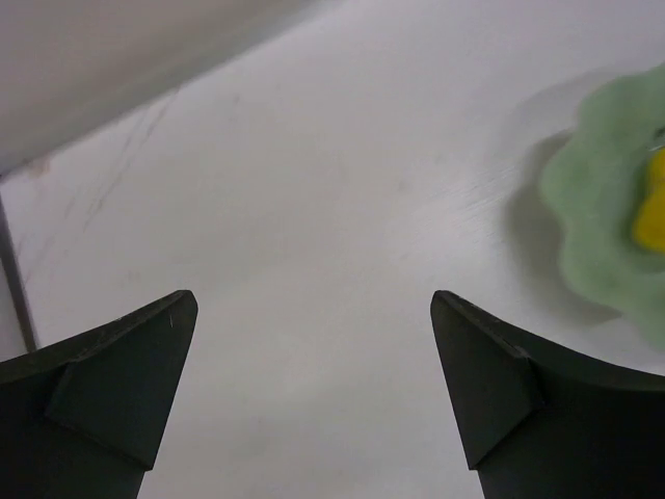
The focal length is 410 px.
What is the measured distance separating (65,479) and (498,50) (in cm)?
46.7

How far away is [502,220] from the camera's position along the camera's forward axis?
379 millimetres

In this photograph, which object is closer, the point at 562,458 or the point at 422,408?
the point at 562,458

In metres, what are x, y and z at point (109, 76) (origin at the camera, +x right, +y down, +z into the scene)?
(-0.223, -0.185, 0.415)

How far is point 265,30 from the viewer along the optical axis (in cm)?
44.1

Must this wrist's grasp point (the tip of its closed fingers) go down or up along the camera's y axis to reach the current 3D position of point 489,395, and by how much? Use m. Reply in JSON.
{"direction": "down", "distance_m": 0.017}

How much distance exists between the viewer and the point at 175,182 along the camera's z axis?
44.5 centimetres

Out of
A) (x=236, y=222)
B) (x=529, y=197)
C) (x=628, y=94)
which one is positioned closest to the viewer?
(x=628, y=94)

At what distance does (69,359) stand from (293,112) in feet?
1.28

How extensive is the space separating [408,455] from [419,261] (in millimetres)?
178

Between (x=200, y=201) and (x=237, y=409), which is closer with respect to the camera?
(x=237, y=409)

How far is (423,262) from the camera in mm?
387

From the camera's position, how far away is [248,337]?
0.41 meters

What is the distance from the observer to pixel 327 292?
0.40 m

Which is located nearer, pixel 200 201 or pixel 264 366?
pixel 264 366

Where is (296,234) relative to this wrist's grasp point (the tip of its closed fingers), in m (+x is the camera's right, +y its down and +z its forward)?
(-0.024, -0.038, 0.263)

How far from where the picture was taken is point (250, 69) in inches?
17.67

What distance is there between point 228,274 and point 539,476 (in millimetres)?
371

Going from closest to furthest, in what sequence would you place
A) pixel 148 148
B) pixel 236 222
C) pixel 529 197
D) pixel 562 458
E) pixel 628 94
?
pixel 562 458 < pixel 628 94 < pixel 529 197 < pixel 236 222 < pixel 148 148

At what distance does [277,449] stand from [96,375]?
1.105 feet

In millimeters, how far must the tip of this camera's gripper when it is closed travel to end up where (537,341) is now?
78

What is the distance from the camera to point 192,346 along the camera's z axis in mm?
414

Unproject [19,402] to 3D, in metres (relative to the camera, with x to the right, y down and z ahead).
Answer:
(-0.051, 0.025, 0.067)

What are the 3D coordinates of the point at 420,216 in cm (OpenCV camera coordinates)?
(9.3, -3.7, 39.3)

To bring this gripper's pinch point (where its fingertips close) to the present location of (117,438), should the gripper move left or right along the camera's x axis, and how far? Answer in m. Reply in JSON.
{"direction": "left", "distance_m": 0.045}

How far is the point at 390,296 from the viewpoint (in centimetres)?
38.7

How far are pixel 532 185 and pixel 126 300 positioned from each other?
0.43 meters
